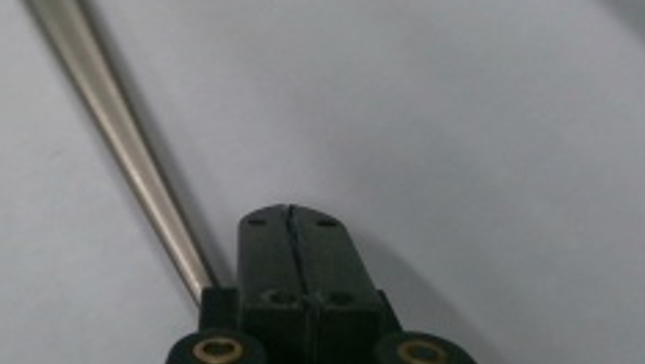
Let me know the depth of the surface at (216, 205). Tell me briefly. I'd say 4.4 inches.
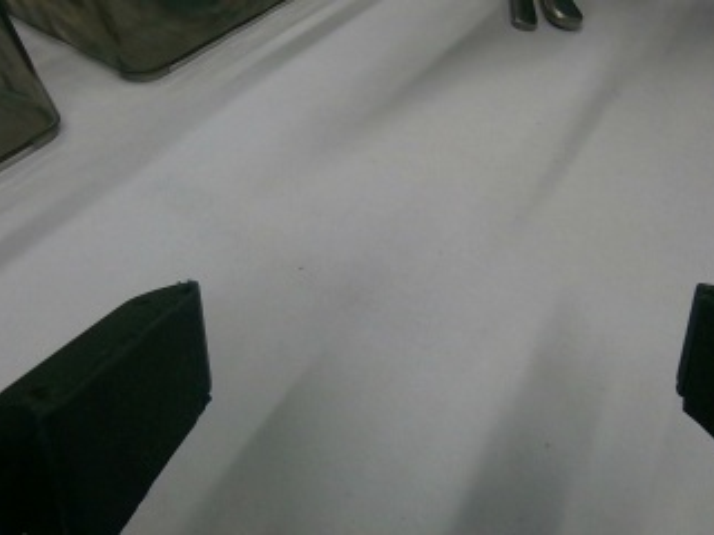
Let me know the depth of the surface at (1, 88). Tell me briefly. I'd say 5.8 inches.
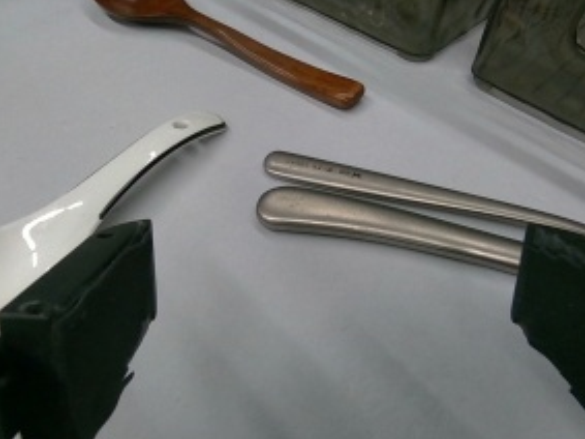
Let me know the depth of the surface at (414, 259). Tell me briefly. I'd say 5.8 inches.
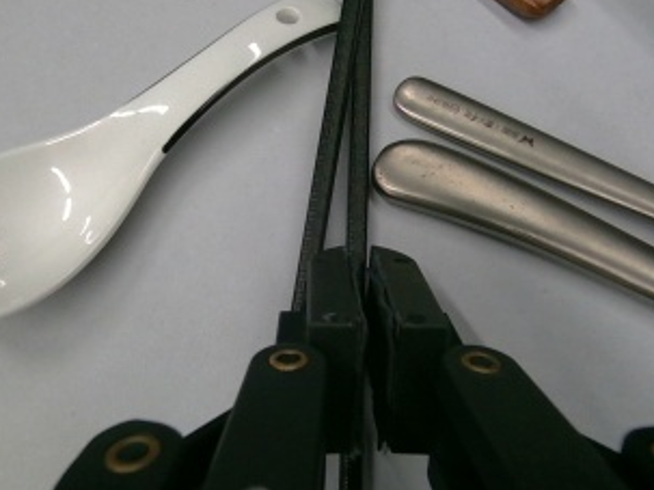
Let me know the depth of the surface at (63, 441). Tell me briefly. I'd say 4.1 inches.
